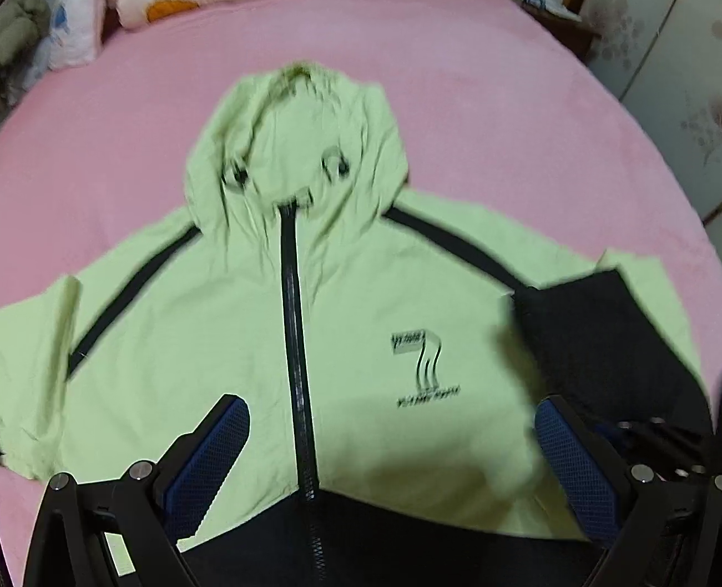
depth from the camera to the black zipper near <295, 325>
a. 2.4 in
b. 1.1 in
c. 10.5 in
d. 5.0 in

c.

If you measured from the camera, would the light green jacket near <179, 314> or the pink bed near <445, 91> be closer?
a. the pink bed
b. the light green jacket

b.

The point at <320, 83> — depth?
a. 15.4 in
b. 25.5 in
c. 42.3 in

a.

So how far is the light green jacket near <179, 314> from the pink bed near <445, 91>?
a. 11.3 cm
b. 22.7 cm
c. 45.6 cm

c.

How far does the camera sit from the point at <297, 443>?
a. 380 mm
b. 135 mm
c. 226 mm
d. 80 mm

c.

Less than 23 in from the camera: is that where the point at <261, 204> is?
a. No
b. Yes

b.

